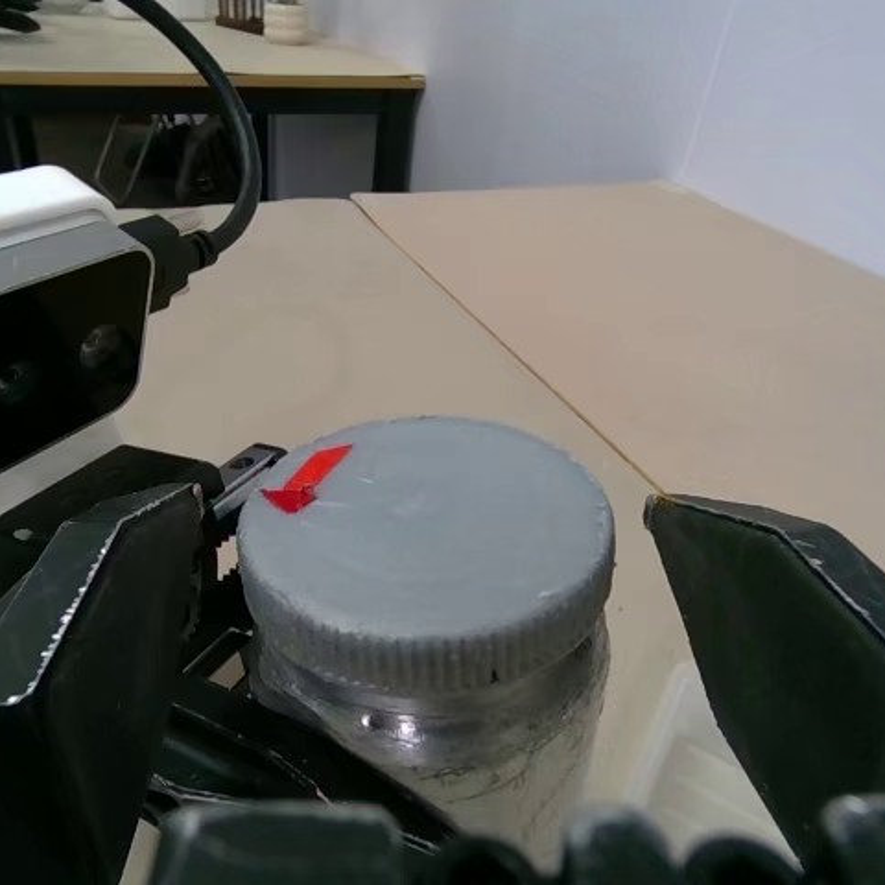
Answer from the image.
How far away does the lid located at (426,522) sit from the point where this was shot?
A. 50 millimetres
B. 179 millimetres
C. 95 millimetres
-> C
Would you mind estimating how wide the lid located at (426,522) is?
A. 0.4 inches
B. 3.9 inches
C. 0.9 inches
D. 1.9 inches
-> D
